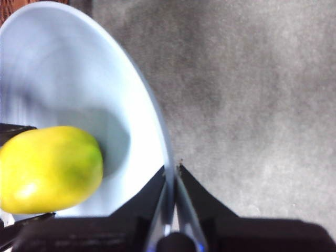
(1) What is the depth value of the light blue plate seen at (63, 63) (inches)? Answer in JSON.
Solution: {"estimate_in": 6.8}
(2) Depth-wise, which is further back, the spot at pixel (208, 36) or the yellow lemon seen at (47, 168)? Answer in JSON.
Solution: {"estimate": "spot at pixel (208, 36)"}
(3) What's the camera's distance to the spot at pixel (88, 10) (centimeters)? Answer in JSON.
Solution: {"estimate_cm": 28.4}
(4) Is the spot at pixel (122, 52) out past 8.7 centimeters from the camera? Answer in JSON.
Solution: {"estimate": true}
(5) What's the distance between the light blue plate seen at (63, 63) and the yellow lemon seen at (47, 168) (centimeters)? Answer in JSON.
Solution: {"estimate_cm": 7.6}
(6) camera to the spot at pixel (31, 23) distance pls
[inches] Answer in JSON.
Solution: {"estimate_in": 6.2}
